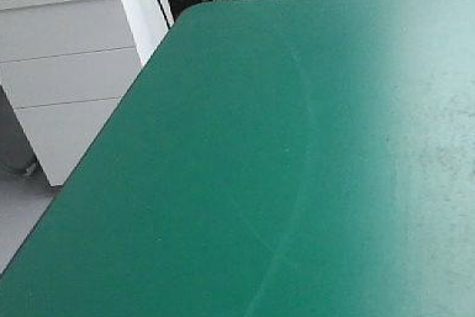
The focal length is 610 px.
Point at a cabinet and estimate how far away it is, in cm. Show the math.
Location: (56, 49)
Opposite edges: (5, 93), (170, 11)
Size in the image = sqrt((170 - 5)**2 + (93 - 11)**2) = 184 px
Real size ~ 57.6 cm
Depth = focal length * real size / size in the image = 610 * 57.6 / 184 = 191.0 cm
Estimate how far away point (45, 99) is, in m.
1.904
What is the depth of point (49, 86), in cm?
187.8
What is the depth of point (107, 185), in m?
0.491
